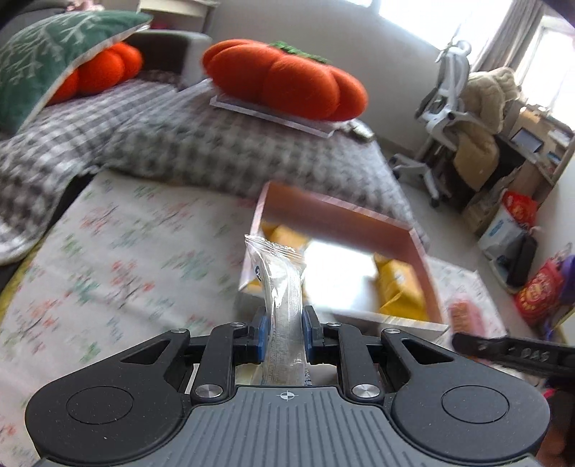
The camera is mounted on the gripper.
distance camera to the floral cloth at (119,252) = 10.2 in
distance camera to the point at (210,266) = 11.6 in
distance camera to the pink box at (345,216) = 16.0 in
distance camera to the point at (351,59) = 65.7 in
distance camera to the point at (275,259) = 6.0 in
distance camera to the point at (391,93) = 72.7 in
